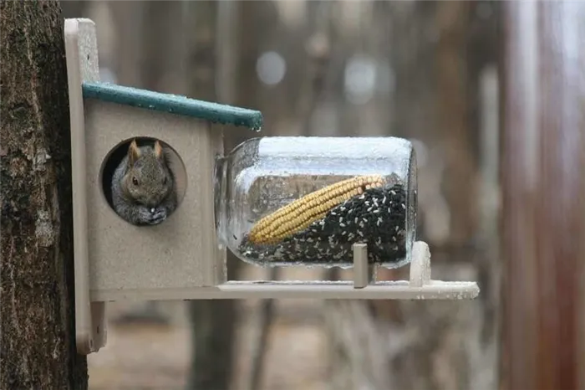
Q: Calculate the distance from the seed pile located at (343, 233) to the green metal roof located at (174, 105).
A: Approximately 0.8ft.
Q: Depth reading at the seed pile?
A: 5.6ft, roughly.
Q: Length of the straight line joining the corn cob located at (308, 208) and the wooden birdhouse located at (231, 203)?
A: Somewhere around 0.4ft.
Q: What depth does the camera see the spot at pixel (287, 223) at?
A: Its depth is about 5.6ft.
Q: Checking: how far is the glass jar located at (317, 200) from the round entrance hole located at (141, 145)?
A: About 0.8ft apart.
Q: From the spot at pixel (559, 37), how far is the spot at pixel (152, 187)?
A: Around 2.6ft, point to point.
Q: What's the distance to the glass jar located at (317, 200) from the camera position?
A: 5.6ft.
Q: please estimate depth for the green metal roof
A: The depth is 5.6ft.
